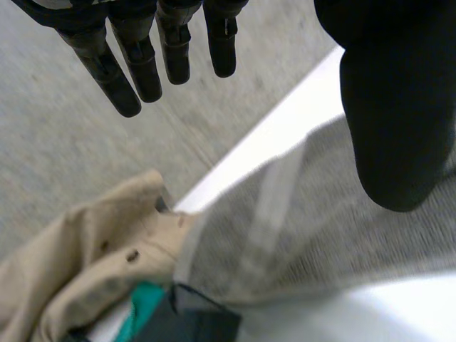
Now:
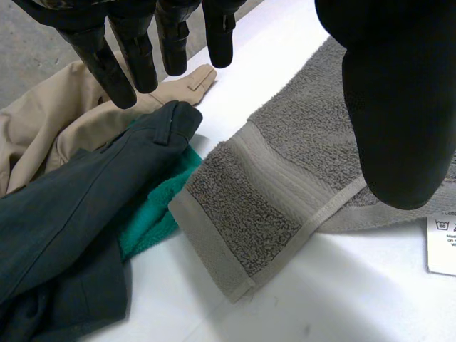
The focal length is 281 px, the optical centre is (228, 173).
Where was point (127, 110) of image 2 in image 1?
[132, 272]
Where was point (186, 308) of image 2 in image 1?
out of view
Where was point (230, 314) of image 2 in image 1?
out of view
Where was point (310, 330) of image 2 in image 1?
out of view
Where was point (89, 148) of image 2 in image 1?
[84, 325]
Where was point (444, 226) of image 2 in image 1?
out of view
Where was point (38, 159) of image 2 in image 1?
out of view
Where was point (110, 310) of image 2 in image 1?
out of view
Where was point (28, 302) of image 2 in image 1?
out of view
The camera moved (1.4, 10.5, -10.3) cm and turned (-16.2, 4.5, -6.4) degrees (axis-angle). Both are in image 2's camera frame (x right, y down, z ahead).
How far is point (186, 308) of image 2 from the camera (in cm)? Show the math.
In image 1: out of view, so can't triangulate
Estimated depth ≈ 19.8 cm
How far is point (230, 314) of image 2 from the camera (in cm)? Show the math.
In image 1: out of view, so can't triangulate
Estimated depth ≈ 18.1 cm
